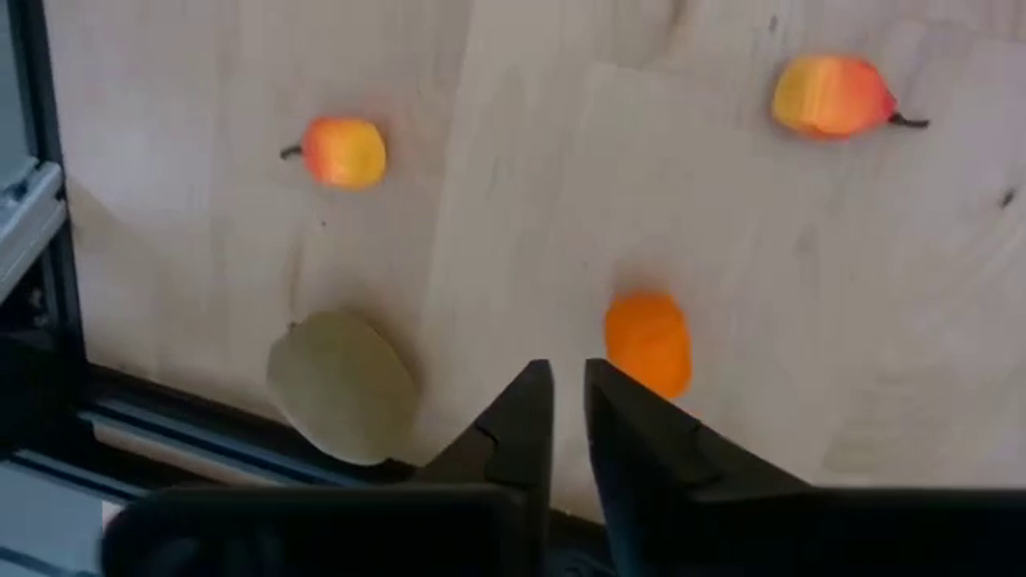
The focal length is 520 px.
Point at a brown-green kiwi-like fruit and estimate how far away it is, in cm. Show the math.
Location: (340, 382)
Opposite edges: (288, 332), (402, 445)
Apparent span = √((402 - 288)² + (445 - 332)²) = 161 px
True span ≈ 6.9 cm
Depth = focal length · true span / apparent span = 520 · 6.9 / 161 = 22.3 cm
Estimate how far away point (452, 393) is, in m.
0.246
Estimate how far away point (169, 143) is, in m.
0.231
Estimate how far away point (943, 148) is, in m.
0.177
